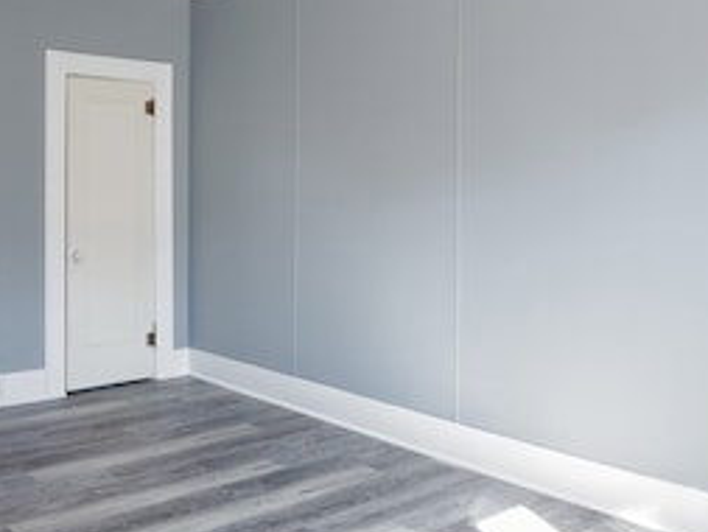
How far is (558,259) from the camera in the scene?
3519 millimetres

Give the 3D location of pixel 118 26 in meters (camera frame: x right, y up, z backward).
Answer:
(-1.59, 1.61, -5.20)

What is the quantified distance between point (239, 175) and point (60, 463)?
2.20m

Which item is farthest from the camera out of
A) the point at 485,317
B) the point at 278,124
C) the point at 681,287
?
the point at 278,124

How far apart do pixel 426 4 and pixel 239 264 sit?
2145 millimetres

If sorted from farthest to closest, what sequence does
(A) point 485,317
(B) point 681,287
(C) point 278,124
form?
1. (C) point 278,124
2. (A) point 485,317
3. (B) point 681,287

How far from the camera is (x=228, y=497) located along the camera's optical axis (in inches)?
137

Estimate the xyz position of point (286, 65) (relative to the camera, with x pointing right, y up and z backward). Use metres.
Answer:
(-0.42, 1.24, -4.85)

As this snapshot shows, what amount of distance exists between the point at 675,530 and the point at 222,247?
3.27 meters

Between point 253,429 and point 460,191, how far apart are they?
5.76 ft

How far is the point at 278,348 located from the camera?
16.4 feet

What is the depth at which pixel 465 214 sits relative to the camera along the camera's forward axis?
3.88m

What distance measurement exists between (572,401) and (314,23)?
2577 millimetres

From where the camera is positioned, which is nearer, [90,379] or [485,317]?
[485,317]

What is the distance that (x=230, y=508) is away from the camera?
11.0 ft

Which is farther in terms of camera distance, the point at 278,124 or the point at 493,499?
the point at 278,124

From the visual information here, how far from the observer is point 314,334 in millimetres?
4755

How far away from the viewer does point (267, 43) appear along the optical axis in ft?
16.3

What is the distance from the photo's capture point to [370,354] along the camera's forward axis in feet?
14.5

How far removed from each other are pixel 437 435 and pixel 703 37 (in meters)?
2.18

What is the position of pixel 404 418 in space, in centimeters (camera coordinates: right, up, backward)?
(25, -79, -425)

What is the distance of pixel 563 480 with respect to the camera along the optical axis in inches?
140

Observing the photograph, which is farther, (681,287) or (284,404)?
(284,404)
